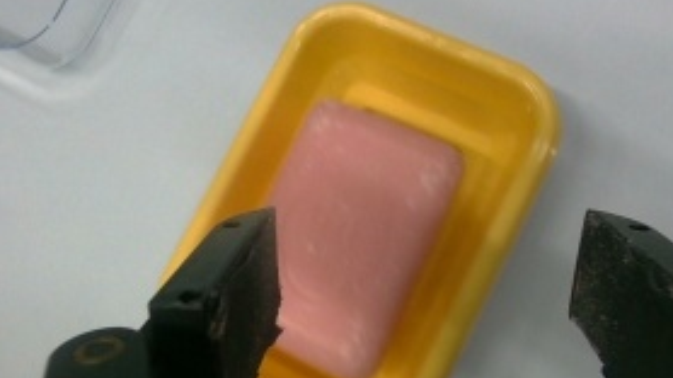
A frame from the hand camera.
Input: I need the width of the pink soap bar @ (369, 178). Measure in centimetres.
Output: 4.7 cm
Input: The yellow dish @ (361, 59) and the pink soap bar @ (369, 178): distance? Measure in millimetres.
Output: 55 mm
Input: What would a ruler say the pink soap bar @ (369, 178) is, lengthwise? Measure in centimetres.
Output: 7.6 cm
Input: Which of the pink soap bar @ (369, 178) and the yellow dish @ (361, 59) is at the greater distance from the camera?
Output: the yellow dish
